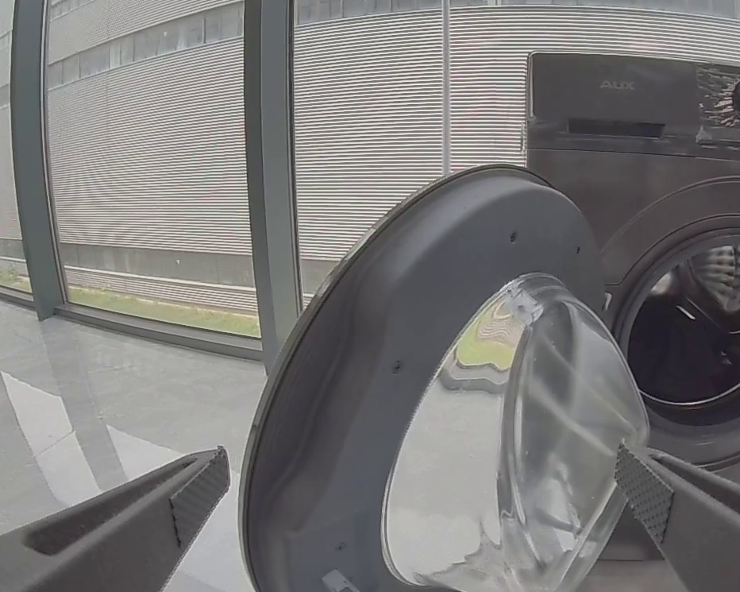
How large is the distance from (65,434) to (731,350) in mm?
1582

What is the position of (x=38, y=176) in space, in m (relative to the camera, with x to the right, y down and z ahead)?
(-1.633, -0.527, 1.672)

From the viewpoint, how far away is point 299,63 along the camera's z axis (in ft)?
3.852

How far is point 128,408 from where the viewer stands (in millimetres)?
1176

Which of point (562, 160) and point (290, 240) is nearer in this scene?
point (562, 160)

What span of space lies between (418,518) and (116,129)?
1840 mm

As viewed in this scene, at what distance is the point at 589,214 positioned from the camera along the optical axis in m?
0.456

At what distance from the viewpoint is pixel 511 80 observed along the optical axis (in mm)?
987

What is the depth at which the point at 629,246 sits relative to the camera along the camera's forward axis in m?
0.454

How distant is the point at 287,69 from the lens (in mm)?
1160

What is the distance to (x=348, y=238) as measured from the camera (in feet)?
4.251

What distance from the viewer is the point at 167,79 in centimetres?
133.6

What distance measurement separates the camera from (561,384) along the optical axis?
0.896 ft

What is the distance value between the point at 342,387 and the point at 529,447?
12.1 cm

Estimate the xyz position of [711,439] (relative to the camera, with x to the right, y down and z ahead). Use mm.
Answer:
(506, 234, 492)

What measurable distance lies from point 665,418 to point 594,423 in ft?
1.191

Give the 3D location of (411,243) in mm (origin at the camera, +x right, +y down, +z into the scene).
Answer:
(23, -29, 228)

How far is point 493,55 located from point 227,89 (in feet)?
2.871

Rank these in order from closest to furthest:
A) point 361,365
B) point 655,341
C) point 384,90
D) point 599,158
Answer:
point 361,365 < point 599,158 < point 655,341 < point 384,90

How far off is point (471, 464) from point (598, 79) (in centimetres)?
44.2

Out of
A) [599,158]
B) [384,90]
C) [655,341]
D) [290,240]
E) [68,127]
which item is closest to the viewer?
[599,158]

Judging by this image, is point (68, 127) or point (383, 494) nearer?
point (383, 494)
